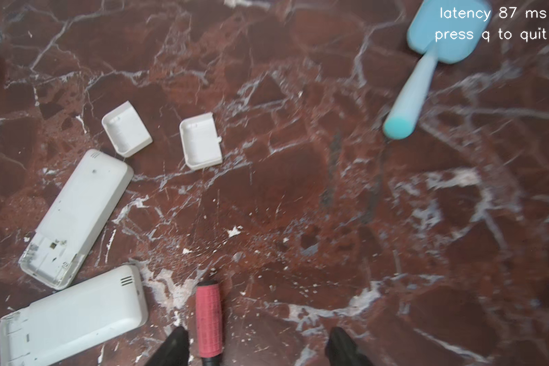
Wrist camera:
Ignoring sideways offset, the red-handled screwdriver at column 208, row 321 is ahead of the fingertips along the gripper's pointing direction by 7.2 cm.
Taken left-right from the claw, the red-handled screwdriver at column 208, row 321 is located 3.8 cm to the left.
